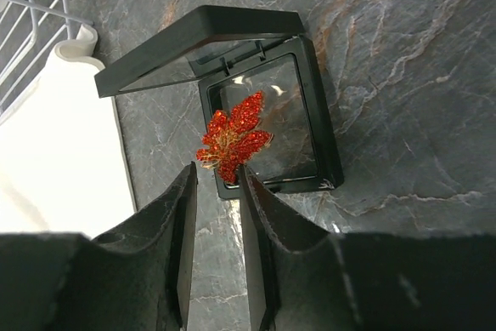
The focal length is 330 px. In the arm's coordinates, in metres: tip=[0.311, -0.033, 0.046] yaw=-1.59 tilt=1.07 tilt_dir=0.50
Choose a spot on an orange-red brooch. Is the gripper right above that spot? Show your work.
Orange-red brooch: pixel (233, 139)
Where the gripper would land: (225, 173)
Offset right in the image ≈ 0.003 m
Offset up in the image ≈ 0.015 m
Image right, in the arm's axes = (cos(yaw), sin(yaw)) = (cos(-1.59), sin(-1.59)) = (-0.019, -1.000)
Image up, in the arm's axes = (-sin(yaw), cos(yaw)) = (1.000, -0.019)
Move = offset right * image right + offset up * image up = 0.003 * (-0.019, -1.000) + 0.015 * (1.000, -0.019) = (0.015, -0.003) m
Target = tip + move = (0.311, -0.033) + (0.015, -0.003) = (0.326, -0.036) m
Length of the move = sqrt(0.015^2 + (-0.003)^2) = 0.015 m
Lined up (within 0.02 m)? 0.015 < 0.02, so yes
